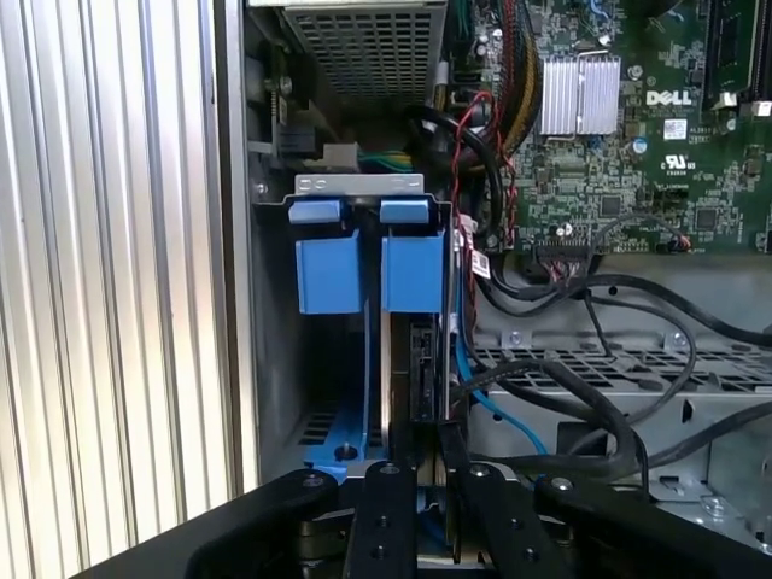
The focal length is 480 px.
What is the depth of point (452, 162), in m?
0.24
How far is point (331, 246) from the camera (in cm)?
16.6
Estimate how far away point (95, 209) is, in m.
0.33
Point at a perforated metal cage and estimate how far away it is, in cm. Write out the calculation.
Position in the image: (376, 51)
Edge pixels: (308, 51), (438, 51)
Apparent size = 438 − 308 = 130 px
Physical size ≈ 5.0 cm
Distance from the camera = focal length × physical size / apparent size = 480 × 5.0 / 130 = 18.5 cm
